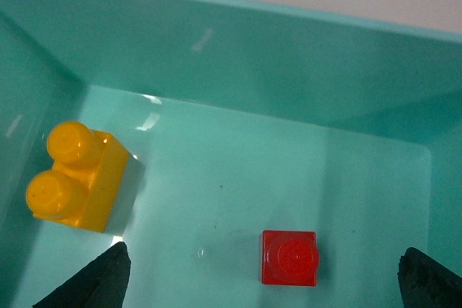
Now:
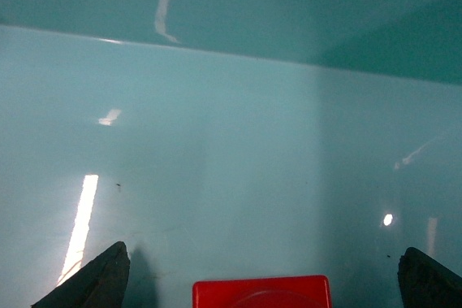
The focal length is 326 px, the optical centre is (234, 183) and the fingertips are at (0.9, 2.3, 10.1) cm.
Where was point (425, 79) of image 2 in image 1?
[387, 137]
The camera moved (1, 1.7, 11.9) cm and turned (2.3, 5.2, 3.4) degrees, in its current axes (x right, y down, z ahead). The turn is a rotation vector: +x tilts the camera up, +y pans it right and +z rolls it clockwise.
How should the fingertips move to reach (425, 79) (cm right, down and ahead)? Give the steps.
Same point in image 1: (387, 137)
Lens distortion: small
With the camera's turn undone = (387, 137) rotated by (-2.3, -5.2, -3.4) degrees = (349, 144)
Shift in x = 349 - 425 = -76 px
Pixels from centre = 349 - 234 = 115 px
Depth = (focal length * move right - pixels from centre * move ahead) / shift = (326 * 1 - 115 * 11.9) / (-76) = (326 - 1368.5) / (-76) = -1042.5 / (-76) = 13.7 cm
Right of the camera = (x - centre x) * depth / focal length = (425 - 234) * 13.7 / 326 = 8.0 cm
Down from the camera = (y - centre y) * depth / focal length = (79 - 183) * 13.7 / 326 = -4.4 cm
Offset = (right, down, depth) - fingertips = (8.0, -4.4, 13.7) - (0.9, 2.3, 10.1) = (7.1, -6.7, 3.6) cm
Is that point where the fingertips would close? no
